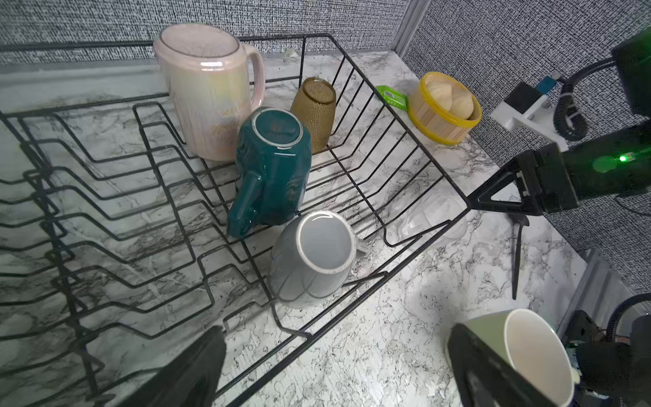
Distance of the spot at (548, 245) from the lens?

0.475 metres.

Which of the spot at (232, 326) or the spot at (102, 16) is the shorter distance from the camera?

The spot at (232, 326).

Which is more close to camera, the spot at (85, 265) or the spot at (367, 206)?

The spot at (85, 265).

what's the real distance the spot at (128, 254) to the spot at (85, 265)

0.033 metres.

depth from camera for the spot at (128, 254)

0.241 metres.

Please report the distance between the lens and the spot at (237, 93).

0.248 metres.

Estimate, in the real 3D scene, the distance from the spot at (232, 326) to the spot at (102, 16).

0.462 metres.

